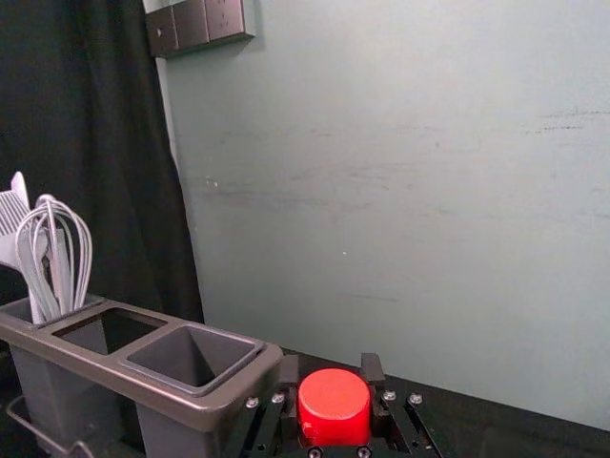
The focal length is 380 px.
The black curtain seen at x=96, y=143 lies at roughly 80.1 cm from the camera.
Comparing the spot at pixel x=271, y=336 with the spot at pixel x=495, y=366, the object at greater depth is the spot at pixel x=271, y=336.
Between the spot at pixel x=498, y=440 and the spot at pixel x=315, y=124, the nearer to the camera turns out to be the spot at pixel x=498, y=440.
